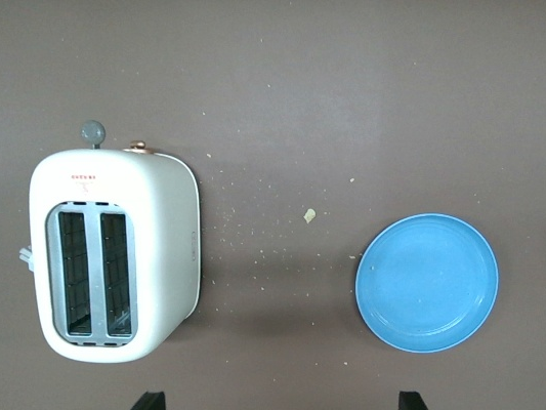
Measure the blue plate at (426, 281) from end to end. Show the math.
Real size ≈ 19.6 cm
Edges: (355, 283), (497, 283)
Size in the image = 497 − 355 = 142 px
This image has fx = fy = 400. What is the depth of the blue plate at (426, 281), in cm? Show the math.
Depth = focal length × real size / size in the image = 400 × 19.6 / 142 = 55.2 cm
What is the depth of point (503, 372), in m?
0.594
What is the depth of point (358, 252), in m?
0.560
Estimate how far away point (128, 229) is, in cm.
38.9
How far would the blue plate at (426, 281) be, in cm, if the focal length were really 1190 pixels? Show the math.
Depth = focal length × real size / size in the image = 1190 × 19.6 / 142 = 164.3 cm
